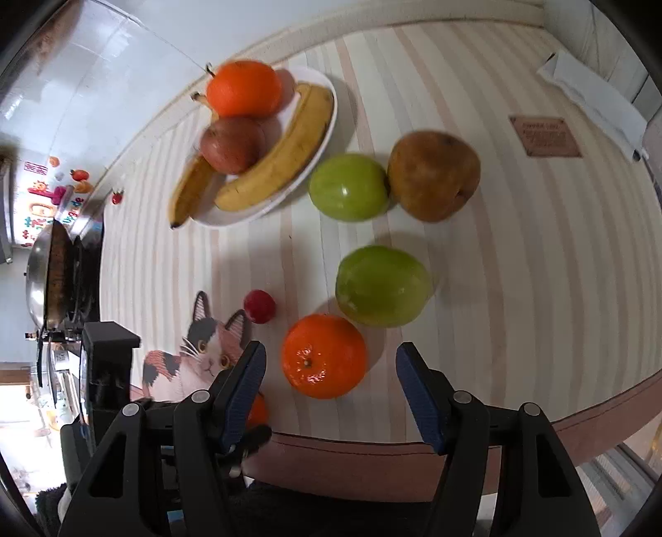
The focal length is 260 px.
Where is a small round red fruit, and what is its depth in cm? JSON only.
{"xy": [260, 306], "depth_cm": 21.6}
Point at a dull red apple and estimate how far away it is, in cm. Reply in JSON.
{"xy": [233, 145], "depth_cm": 20.1}
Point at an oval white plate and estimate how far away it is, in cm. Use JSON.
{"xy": [332, 122], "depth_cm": 19.0}
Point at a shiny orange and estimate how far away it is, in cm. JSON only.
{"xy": [244, 89], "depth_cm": 19.1}
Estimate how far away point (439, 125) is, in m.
0.188
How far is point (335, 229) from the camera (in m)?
0.218
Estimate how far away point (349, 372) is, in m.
0.159
